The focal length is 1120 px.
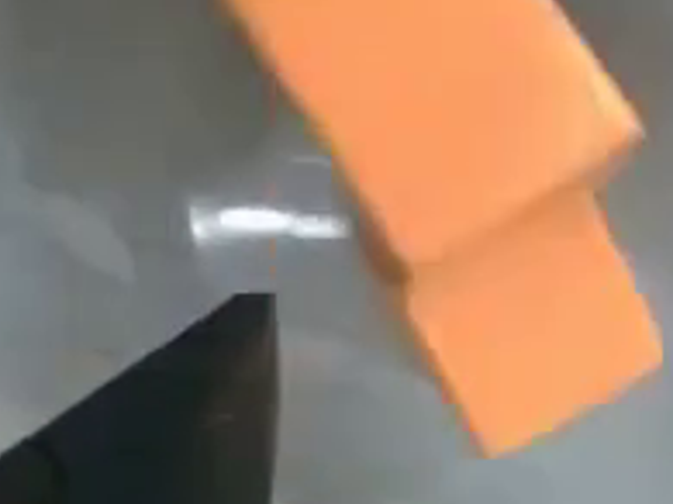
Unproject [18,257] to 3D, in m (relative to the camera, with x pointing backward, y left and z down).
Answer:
(-0.175, 0.048, 0.000)

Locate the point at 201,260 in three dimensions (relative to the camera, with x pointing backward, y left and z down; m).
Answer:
(-0.180, 0.021, 0.001)

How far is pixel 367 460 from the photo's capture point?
19.5 cm

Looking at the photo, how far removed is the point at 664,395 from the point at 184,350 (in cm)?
12.9

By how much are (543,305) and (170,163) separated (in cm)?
6.2

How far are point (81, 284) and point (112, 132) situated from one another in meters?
0.025

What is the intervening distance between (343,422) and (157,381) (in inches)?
4.27

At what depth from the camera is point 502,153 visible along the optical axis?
0.461 feet

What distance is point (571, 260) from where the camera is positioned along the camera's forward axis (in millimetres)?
149

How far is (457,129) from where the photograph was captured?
5.48 inches

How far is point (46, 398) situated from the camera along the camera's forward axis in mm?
183

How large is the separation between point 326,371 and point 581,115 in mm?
69

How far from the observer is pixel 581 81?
0.140 m

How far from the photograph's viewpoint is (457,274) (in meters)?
0.148

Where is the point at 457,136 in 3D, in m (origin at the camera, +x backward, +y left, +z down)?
(-0.139, -0.015, -0.015)

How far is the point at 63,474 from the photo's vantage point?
72 mm

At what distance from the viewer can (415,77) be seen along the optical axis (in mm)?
137
